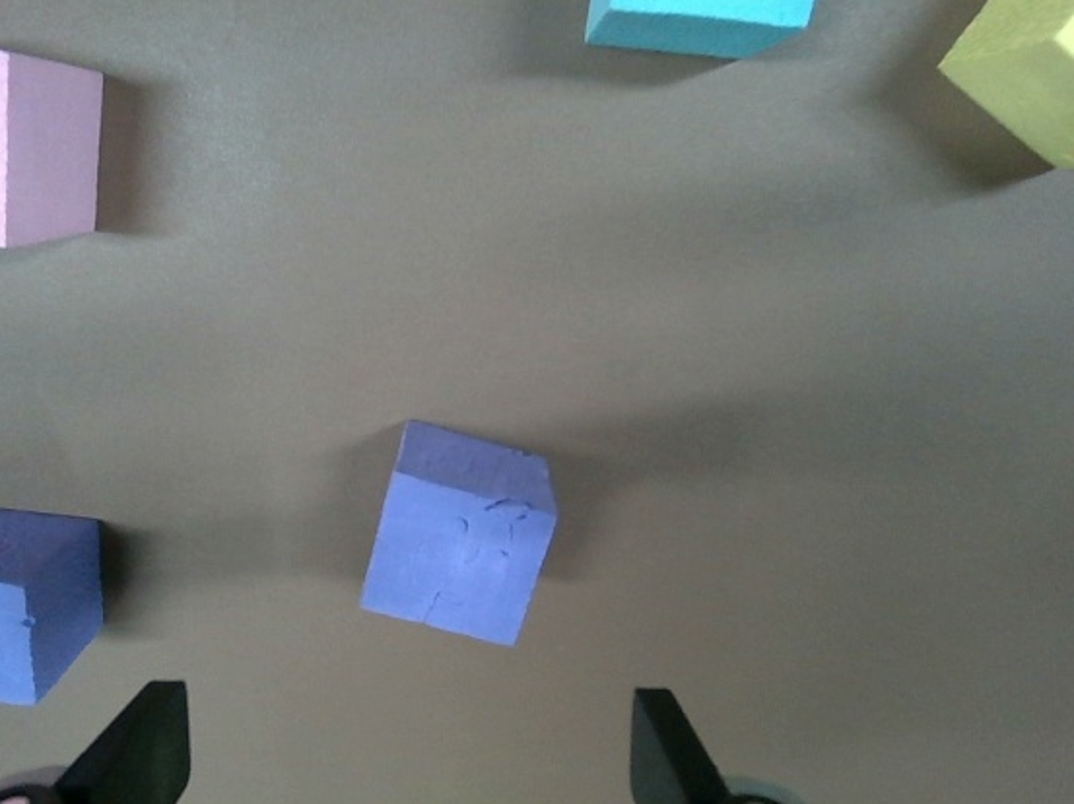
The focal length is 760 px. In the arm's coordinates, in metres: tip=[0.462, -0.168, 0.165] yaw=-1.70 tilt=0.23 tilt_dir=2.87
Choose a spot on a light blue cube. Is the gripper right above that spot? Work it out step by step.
Light blue cube: at (688, 10)
Going straight down, the gripper lands at: (439, 517)
Gap right in the image ≈ 0.077 m
Gap up in the image ≈ 0.160 m
Image right, in the arm's axes = (cos(yaw), sin(yaw)) = (cos(-1.70), sin(-1.70)) = (-0.129, -0.992)
Image up, in the arm's axes = (-sin(yaw), cos(yaw)) = (0.992, -0.129)
Move = gap right · image right + gap up · image up = 0.077 · (-0.129, -0.992) + 0.160 · (0.992, -0.129) = (0.149, -0.097) m
Target = tip + move = (0.462, -0.168) + (0.149, -0.097) = (0.611, -0.265) m
Length of the move = √(0.149² + (-0.097)²) = 0.178 m
Lined up (within 0.02 m)? 0.178 ≥ 0.02, so no
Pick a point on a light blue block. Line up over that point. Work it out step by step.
Light blue block: at (467, 521)
Going straight down, the gripper lands at: (439, 517)
Gap right in the image ≈ 0.009 m
Gap up in the image ≈ -0.002 m
Image right, in the arm's axes = (cos(yaw), sin(yaw)) = (cos(-1.70), sin(-1.70)) = (-0.129, -0.992)
Image up, in the arm's axes = (-sin(yaw), cos(yaw)) = (0.992, -0.129)
Move = gap right · image right + gap up · image up = 0.009 · (-0.129, -0.992) + (-0.002) · (0.992, -0.129) = (-0.003, -0.009) m
Target = tip + move = (0.462, -0.168) + (-0.003, -0.009) = (0.459, -0.177) m
Length of the move = √((-0.003)² + (-0.009)²) = 0.009 m
Lined up before the move (within 0.02 m)? 0.009 < 0.02, so yes
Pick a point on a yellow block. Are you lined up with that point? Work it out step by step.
Yellow block: at (1010, 59)
Going straight down, the gripper lands at: (439, 517)
Gap right in the image ≈ 0.186 m
Gap up in the image ≈ 0.148 m
Image right, in the arm's axes = (cos(yaw), sin(yaw)) = (cos(-1.70), sin(-1.70)) = (-0.129, -0.992)
Image up, in the arm's axes = (-sin(yaw), cos(yaw)) = (0.992, -0.129)
Move = gap right · image right + gap up · image up = 0.186 · (-0.129, -0.992) + 0.148 · (0.992, -0.129) = (0.123, -0.204) m
Target = tip + move = (0.462, -0.168) + (0.123, -0.204) = (0.585, -0.372) m
Length of the move = √(0.123² + (-0.204)²) = 0.238 m
Lined up (within 0.02 m)? 0.238 ≥ 0.02, so no
